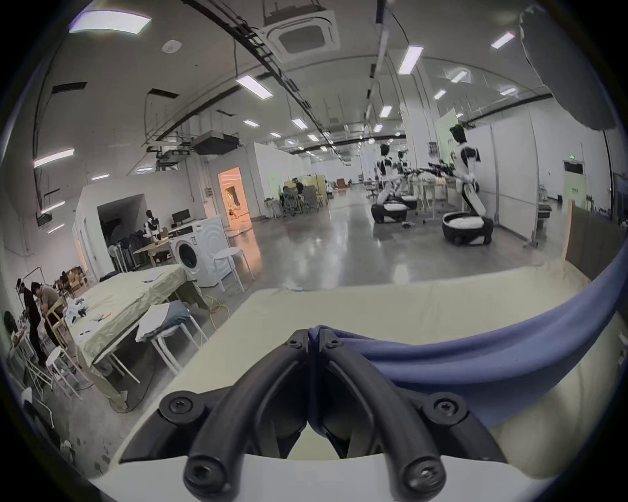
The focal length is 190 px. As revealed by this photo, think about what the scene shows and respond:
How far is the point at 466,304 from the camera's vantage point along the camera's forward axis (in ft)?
1.698

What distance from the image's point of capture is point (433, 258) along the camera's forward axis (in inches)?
73.51

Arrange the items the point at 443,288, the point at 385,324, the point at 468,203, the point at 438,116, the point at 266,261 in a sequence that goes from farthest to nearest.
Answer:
the point at 438,116
the point at 266,261
the point at 468,203
the point at 443,288
the point at 385,324

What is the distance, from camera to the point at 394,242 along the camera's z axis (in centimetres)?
256.4

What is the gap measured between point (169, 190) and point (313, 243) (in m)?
6.192

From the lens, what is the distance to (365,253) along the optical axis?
2415 mm

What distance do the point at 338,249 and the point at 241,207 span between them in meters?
6.297

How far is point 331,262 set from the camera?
2373mm

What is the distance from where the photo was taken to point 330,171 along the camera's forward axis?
7440mm

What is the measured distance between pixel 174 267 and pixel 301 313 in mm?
1317

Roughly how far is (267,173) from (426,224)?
19.983ft

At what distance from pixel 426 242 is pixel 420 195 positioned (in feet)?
8.239

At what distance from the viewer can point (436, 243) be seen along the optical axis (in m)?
2.210

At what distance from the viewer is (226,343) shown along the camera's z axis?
59.3 centimetres

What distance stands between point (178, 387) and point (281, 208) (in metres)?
6.771

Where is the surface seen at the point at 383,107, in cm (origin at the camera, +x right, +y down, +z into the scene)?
(247.5, -517.0, 501.7)

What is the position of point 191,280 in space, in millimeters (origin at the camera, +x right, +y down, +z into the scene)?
(-1091, 255, 1405)

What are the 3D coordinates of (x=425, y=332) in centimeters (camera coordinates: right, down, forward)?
(34.6, 25.1, 47.5)

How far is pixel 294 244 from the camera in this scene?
11.256ft

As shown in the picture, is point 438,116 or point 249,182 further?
point 249,182

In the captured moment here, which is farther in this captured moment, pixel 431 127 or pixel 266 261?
pixel 431 127

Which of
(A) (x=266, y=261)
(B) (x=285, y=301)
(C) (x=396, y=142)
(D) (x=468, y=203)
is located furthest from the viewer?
(C) (x=396, y=142)

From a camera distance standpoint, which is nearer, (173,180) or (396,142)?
(173,180)
